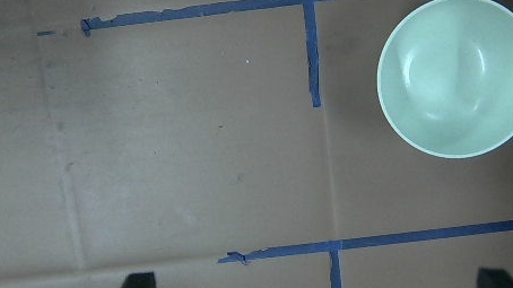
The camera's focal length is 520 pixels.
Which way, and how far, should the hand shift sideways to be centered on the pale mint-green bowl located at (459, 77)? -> 6.2 inches right.
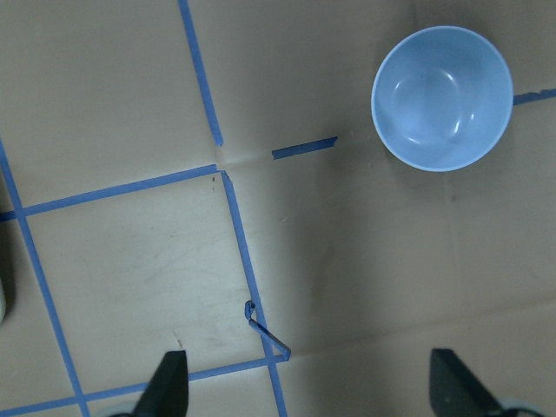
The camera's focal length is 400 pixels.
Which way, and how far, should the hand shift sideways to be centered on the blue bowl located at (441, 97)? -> 6.2 inches right.
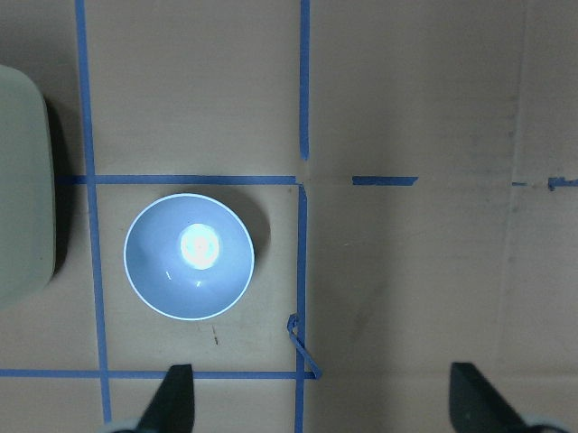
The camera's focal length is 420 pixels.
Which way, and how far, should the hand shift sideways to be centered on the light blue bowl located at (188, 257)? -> 5.3 inches left.
